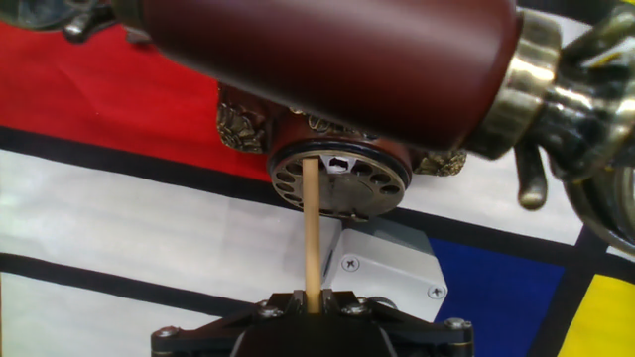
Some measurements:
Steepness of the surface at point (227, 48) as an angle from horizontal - 32°
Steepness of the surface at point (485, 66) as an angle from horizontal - 11°
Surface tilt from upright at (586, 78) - 43°
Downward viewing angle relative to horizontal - 71°
